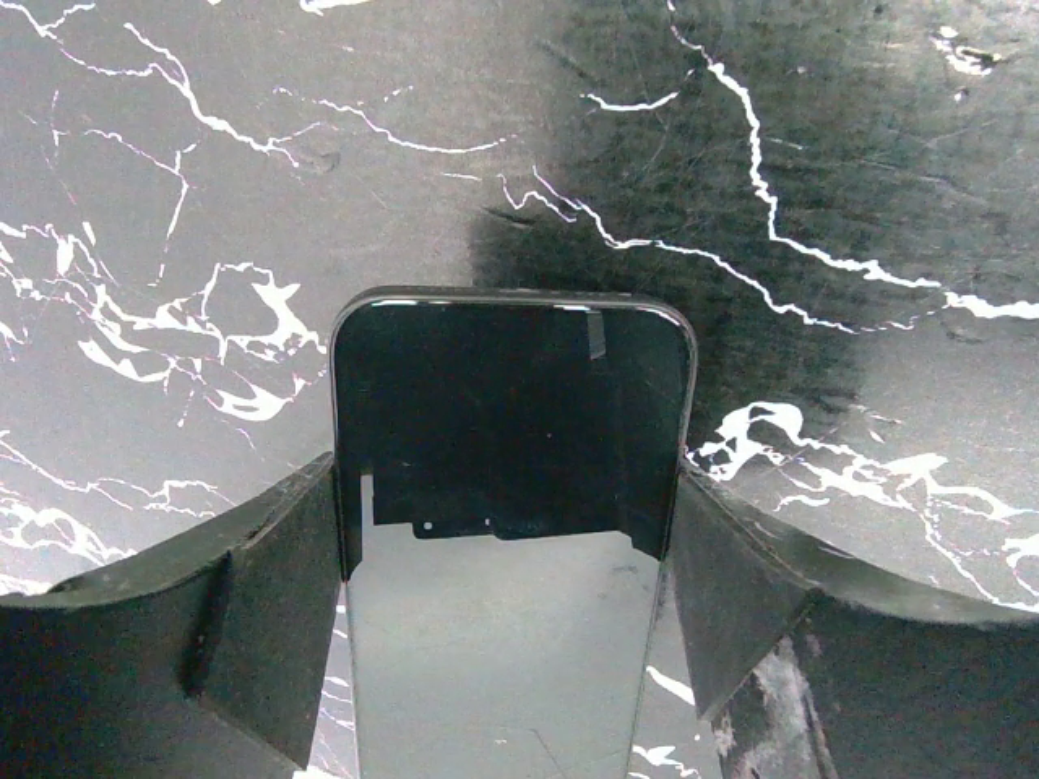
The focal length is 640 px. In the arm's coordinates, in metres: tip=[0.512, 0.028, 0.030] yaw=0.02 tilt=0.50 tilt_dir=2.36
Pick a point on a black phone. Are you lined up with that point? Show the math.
Black phone: at (510, 422)
Going straight down, the gripper lands at: (513, 477)
Offset right in the picture ≈ 0.004 m
Offset up in the picture ≈ 0.024 m
Picture right, in the arm's axes = (cos(yaw), sin(yaw)) = (cos(0.02), sin(0.02)) = (1.000, 0.020)
Picture up, in the arm's axes = (-sin(yaw), cos(yaw)) = (-0.020, 1.000)
Move = offset right × picture right + offset up × picture up = 0.004 × (1.000, 0.020) + 0.024 × (-0.020, 1.000) = (0.004, 0.024) m
New position = tip + move = (0.512, 0.028) + (0.004, 0.024) = (0.516, 0.052) m
Length of the move = √(0.004² + 0.024²) = 0.024 m
Lined up (within 0.02 m)? 0.024 ≥ 0.02, so no
